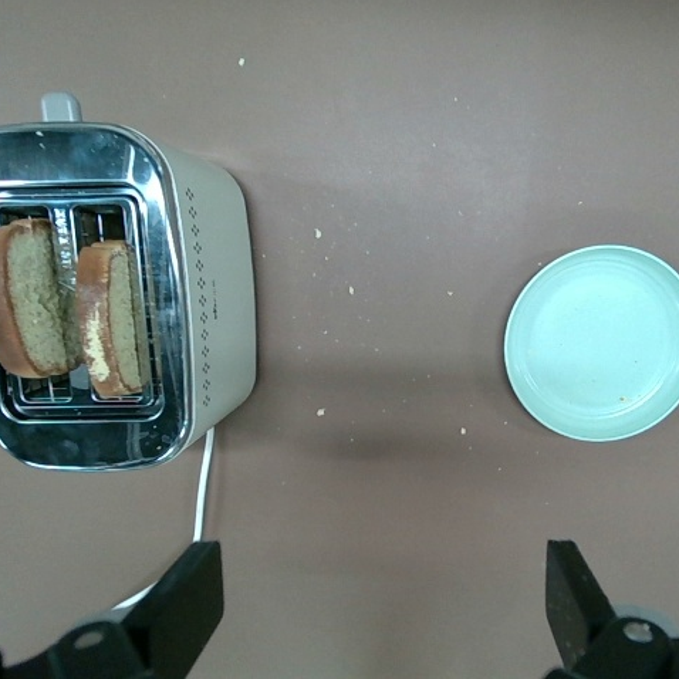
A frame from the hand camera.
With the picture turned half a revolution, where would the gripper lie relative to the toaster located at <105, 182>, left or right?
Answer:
left
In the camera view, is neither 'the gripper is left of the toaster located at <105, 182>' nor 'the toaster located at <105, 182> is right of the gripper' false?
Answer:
no
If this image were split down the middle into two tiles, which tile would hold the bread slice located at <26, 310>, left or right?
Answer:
left
